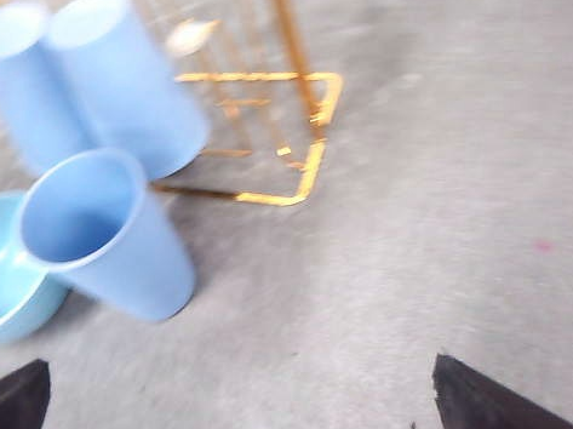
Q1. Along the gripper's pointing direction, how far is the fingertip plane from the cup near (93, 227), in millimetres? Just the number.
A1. 244

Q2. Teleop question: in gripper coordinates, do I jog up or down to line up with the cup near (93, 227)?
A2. down

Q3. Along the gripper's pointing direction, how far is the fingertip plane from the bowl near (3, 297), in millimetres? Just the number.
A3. 283

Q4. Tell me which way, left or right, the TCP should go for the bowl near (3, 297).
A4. left

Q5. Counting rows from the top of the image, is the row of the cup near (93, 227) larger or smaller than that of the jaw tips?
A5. smaller

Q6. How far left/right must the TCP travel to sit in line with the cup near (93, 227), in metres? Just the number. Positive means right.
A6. -0.101

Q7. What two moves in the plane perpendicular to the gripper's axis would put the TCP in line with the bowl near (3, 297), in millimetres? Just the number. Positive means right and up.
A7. (-188, -123)

